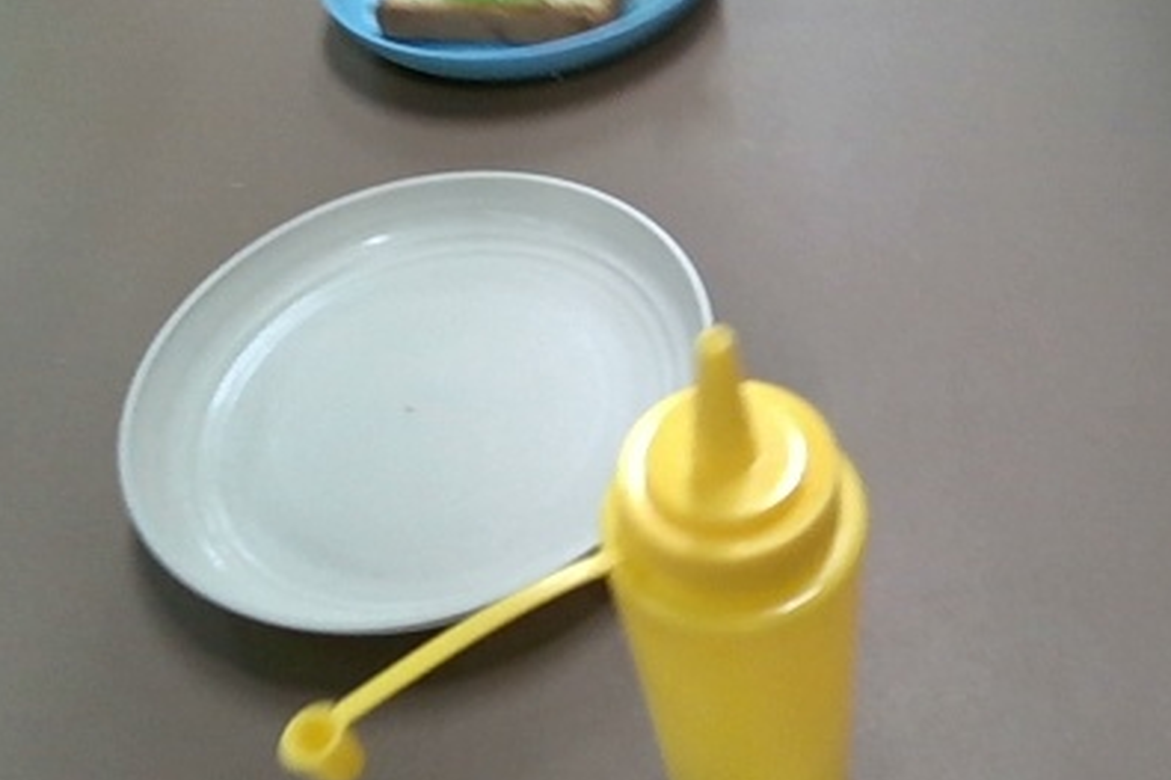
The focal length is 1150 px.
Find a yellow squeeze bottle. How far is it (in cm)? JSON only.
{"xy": [733, 505], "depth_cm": 18.1}
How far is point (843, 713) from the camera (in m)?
0.23
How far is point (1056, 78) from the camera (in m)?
0.50
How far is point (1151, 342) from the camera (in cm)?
39.8
